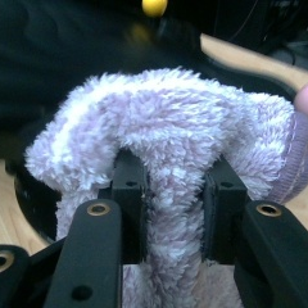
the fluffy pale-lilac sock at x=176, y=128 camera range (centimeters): 9.3
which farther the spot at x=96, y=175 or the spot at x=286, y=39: spot at x=286, y=39
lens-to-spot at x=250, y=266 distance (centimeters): 6.9
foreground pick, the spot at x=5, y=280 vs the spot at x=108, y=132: spot at x=5, y=280
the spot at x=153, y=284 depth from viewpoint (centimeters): 8.8
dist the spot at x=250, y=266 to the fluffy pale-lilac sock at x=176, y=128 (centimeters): 4.6
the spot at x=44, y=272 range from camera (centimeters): 6.3
